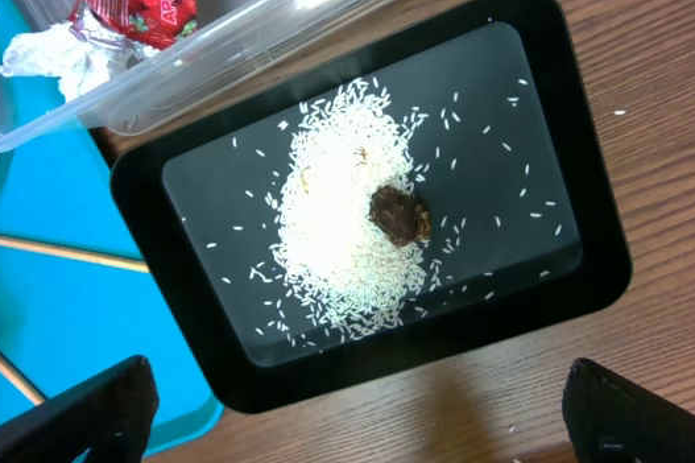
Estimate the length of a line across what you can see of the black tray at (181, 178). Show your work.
Real size ≈ 27.2 cm
Edge pixels: (153, 272), (595, 135)
Apparent size = √((595 - 153)² + (272 - 135)²) = 463 px
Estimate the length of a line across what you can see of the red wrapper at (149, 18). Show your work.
Real size ≈ 4.5 cm
Edge pixels: (98, 18), (195, 18)
Apparent size = 195 - 98 = 97 px
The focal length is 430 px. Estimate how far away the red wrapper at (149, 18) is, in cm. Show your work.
Distance = focal length · real size / apparent size = 430 · 4.5 / 97 = 19.9 cm
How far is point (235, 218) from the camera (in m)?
0.29
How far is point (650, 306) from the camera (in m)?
0.29
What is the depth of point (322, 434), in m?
0.33
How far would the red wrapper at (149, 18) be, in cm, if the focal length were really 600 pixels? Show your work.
Distance = focal length · real size / apparent size = 600 · 4.5 / 97 = 27.8 cm
